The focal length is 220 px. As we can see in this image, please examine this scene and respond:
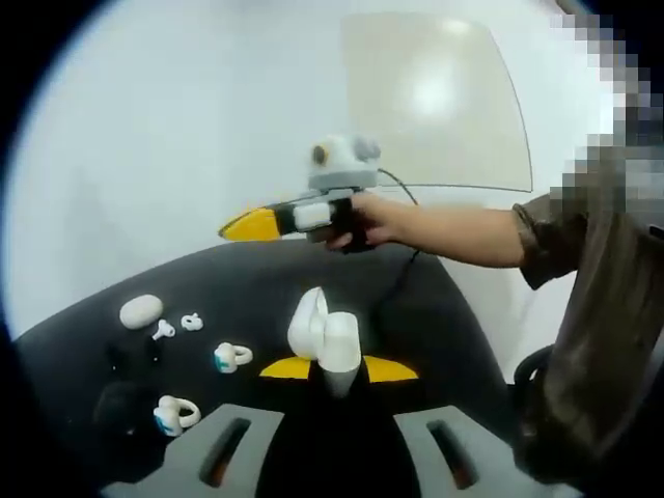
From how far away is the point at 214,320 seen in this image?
0.632ft

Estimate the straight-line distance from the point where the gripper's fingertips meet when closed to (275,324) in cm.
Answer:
8.6

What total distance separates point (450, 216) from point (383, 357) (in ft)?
0.60

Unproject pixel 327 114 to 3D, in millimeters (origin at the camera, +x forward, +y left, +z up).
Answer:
(585, 39, 441)

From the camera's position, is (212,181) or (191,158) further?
(212,181)

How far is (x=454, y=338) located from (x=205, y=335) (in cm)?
21.2

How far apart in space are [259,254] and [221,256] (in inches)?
4.48

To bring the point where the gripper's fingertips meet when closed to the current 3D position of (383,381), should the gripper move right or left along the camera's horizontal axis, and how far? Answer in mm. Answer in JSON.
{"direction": "right", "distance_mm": 20}

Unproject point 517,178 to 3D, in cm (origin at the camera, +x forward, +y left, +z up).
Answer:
(50.7, -57.4, 24.9)

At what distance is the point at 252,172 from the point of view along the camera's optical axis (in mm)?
684

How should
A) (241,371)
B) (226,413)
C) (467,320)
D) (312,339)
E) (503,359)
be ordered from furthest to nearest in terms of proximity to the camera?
(503,359)
(467,320)
(241,371)
(312,339)
(226,413)

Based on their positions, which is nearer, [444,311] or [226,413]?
[226,413]

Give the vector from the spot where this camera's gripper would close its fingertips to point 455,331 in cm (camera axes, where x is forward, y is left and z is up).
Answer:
(3.1, -9.8, -1.2)

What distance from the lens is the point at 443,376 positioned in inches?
4.32

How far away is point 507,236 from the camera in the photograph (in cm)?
21.0

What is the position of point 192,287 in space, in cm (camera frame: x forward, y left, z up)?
(28.7, 23.2, -5.0)

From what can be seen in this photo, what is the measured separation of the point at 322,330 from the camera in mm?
103

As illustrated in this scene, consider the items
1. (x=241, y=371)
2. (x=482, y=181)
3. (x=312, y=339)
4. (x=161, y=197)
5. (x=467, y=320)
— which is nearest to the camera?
(x=312, y=339)

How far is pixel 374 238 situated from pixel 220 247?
614 mm

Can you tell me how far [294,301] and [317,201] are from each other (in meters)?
0.11

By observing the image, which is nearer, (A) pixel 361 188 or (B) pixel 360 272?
(A) pixel 361 188

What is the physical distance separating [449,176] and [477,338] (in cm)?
56.2

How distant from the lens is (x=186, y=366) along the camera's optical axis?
11.9 centimetres

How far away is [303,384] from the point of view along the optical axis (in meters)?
0.08

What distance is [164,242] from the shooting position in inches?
19.76

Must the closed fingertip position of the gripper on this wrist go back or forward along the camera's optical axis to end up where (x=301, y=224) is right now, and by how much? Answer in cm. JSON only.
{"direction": "forward", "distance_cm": 6.9}

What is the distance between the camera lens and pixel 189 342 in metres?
0.15
